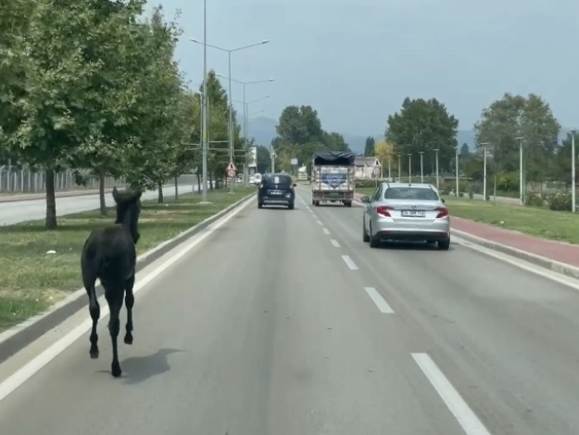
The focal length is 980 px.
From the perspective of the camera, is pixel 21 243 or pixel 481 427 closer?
pixel 481 427

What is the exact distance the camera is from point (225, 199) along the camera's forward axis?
62310mm

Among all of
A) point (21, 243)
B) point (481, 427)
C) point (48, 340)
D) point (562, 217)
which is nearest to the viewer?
point (481, 427)

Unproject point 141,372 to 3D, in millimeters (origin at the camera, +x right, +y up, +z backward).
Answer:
(-1316, -1373, -8641)

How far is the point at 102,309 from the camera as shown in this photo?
12575mm

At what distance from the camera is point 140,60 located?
2861cm

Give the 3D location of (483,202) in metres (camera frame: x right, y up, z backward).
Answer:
(12.47, 0.95, -63.12)

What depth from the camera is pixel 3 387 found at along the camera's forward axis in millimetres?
7884

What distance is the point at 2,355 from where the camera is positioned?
9077 mm

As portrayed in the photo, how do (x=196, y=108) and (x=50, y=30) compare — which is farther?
(x=196, y=108)

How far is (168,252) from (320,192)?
3631 cm

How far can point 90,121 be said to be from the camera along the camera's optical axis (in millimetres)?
25626

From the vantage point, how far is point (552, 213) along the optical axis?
4762 centimetres

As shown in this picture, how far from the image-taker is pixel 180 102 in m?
40.6

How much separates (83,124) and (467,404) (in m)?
19.6

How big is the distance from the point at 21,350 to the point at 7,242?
1291 centimetres

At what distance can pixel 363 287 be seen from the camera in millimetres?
15564

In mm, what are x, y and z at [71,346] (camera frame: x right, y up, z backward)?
(-2206, -1305, -9851)

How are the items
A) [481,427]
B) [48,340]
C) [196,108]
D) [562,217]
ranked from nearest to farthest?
[481,427]
[48,340]
[562,217]
[196,108]

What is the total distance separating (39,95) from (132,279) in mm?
16049

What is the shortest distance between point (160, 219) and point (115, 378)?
27.7 metres

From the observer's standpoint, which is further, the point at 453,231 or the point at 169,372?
the point at 453,231

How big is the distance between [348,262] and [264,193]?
3154cm
